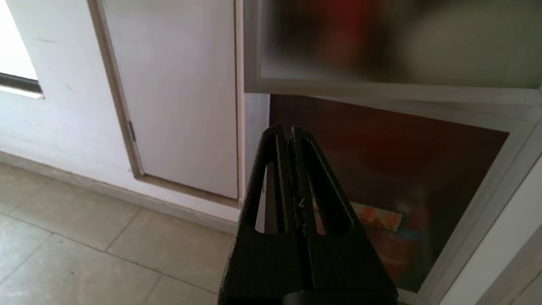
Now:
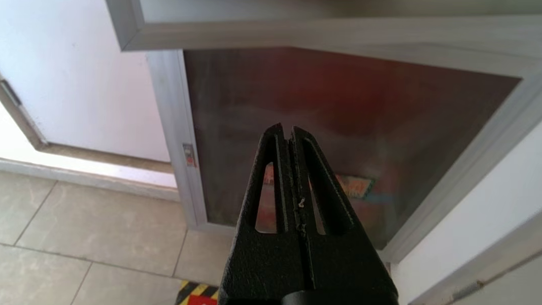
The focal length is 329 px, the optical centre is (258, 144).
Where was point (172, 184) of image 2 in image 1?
[235, 219]
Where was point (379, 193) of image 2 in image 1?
[411, 228]
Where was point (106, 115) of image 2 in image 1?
[195, 154]
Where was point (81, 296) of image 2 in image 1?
[151, 299]
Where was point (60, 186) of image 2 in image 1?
[144, 211]
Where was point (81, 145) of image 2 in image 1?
[169, 178]
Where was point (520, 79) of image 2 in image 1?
[508, 133]
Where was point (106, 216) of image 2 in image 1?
[177, 240]
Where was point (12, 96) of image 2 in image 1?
[131, 134]
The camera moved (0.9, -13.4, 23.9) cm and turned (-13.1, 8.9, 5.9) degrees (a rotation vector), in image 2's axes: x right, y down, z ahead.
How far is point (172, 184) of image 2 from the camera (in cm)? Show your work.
Same point in image 1: (235, 219)
Lens distortion: small
Without the rotation = (235, 219) rotated by (13.1, -8.9, -5.9) degrees = (188, 148)
Parallax in y = 148 − 184 = -36 px
Pixels from centre = 148 − 144 = 4 px
Depth = (focal length × move down − pixels from centre × move ahead) / parallax = (329 × (-13.4) − 4 × 23.9) / (-36) = (-4408.6 − 95.6) / (-36) = -4504.2 / (-36) = 125.1 cm
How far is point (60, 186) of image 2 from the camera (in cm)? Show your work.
Same point in image 1: (144, 211)
Lens distortion: small
Without the rotation = (144, 211) rotated by (13.1, -8.9, -5.9) degrees = (91, 151)
Parallax in y = 151 − 186 = -35 px
Pixels from centre = 151 − 144 = 7 px
Depth = (focal length × move down − pixels from centre × move ahead) / parallax = (329 × (-13.4) − 7 × 23.9) / (-35) = (-4408.6 − 167.3) / (-35) = -4575.9 / (-35) = 130.7 cm
